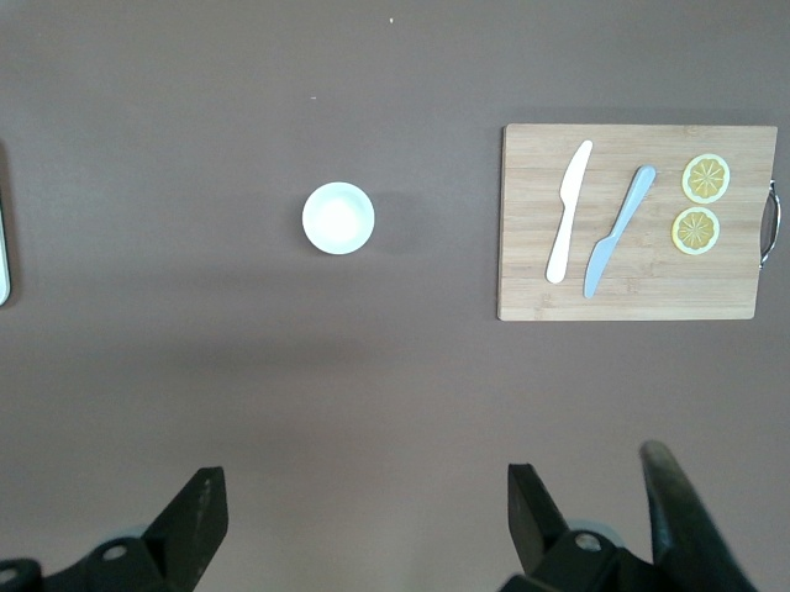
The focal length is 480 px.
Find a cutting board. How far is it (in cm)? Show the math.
Position in the image: (651, 283)
Opposite edges: (501, 222), (760, 222)
Size in the image = 760 − 501 = 259 px
Real size ≈ 32.1 cm
Distance = focal length × real size / size in the image = 480 × 32.1 / 259 = 59.5 cm
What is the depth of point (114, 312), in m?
0.598
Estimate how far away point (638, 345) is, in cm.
61.5
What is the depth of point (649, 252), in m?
0.586
